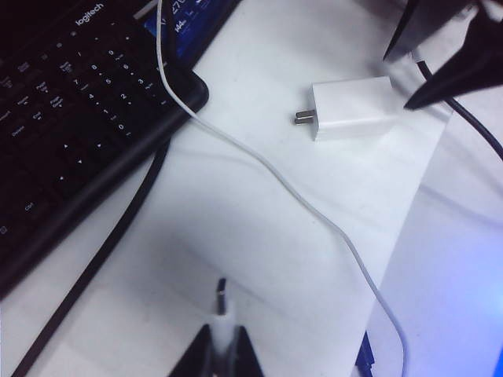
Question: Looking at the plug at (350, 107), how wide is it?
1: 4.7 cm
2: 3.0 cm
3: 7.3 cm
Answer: 1

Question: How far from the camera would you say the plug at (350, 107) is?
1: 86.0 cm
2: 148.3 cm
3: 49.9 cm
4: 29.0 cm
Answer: 4

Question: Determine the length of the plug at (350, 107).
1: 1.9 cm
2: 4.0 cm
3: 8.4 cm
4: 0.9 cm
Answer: 3

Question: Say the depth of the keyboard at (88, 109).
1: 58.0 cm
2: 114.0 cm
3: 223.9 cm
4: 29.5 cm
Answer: 4

